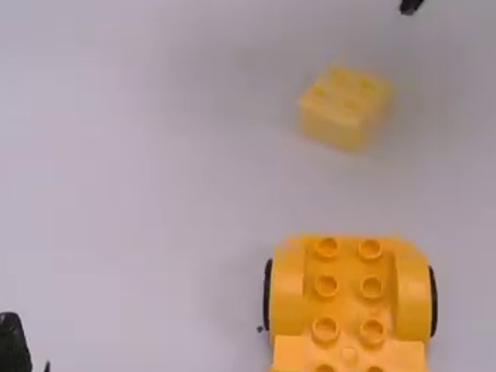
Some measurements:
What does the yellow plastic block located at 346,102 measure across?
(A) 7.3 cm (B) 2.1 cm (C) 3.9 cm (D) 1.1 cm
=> C
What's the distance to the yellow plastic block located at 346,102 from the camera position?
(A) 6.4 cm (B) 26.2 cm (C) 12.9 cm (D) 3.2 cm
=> B
